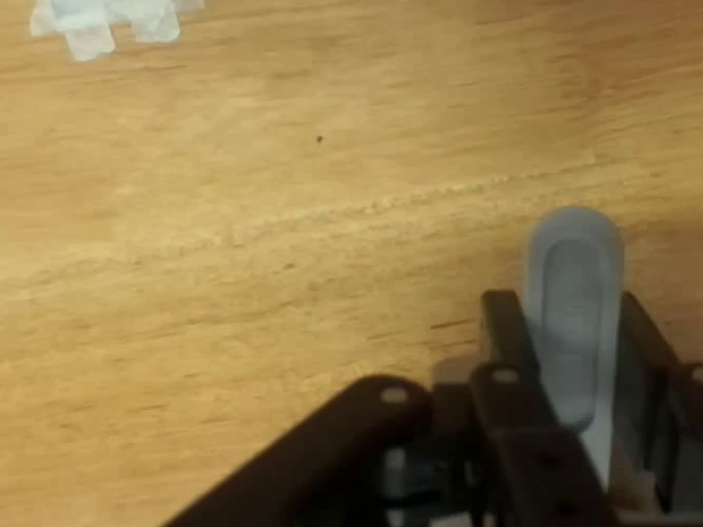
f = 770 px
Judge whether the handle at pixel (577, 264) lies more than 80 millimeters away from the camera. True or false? True
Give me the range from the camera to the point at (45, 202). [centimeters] It's 23.0 centimeters away.
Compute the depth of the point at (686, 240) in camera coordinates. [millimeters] The point at (686, 240) sits about 198 millimeters away.
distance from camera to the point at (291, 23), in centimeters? It's roughly 20.0 centimeters from the lens.
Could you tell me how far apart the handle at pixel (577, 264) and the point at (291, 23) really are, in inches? I'd say 4.0 inches.
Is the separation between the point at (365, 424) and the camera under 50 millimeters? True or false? False
